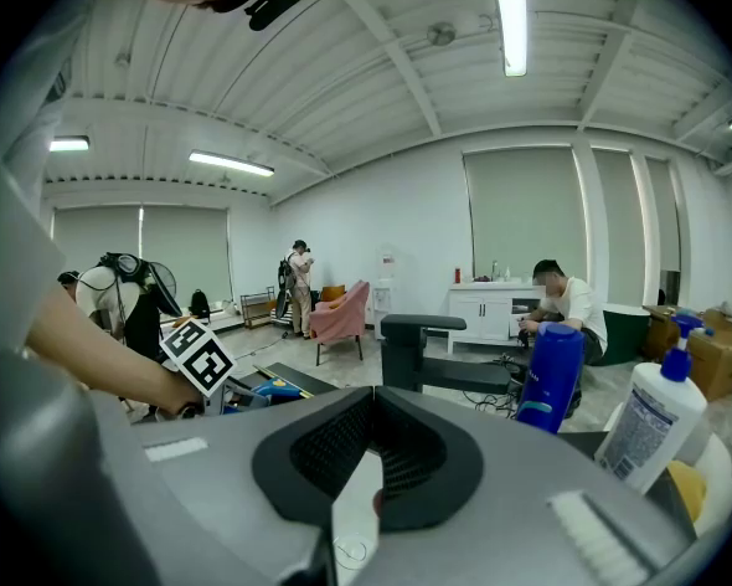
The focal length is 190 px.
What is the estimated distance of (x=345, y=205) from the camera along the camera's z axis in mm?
2949

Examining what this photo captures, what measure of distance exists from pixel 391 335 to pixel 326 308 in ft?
7.059

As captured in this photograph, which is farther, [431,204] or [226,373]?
[431,204]

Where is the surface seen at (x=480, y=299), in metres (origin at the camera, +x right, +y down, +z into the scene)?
(1.139, 0.066, 1.683)

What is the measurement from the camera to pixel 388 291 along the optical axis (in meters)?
2.322

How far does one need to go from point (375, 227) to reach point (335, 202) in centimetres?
92.9

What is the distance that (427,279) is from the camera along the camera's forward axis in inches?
95.28

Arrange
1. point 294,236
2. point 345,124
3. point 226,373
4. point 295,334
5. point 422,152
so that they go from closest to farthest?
point 226,373 → point 345,124 → point 422,152 → point 295,334 → point 294,236

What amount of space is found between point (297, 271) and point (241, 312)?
1803 mm

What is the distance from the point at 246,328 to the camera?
131.57 inches

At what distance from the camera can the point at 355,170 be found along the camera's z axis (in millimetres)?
2767

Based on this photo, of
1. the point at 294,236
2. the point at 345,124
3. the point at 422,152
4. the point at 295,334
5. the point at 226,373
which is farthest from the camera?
the point at 294,236

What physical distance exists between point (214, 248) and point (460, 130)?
4463 mm

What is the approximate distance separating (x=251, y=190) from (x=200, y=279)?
80.28 inches

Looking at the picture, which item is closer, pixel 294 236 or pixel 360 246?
pixel 360 246

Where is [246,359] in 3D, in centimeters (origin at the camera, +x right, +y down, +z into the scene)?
(-149.3, 81.6, 206.2)

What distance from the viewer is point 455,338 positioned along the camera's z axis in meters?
1.854

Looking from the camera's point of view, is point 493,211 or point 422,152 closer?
point 493,211

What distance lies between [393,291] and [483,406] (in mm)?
1613

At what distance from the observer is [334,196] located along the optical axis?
3.049 m

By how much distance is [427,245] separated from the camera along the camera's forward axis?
7.754 feet

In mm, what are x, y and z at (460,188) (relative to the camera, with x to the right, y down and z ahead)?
(1182, -1331, 2033)

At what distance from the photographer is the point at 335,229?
3.112 metres
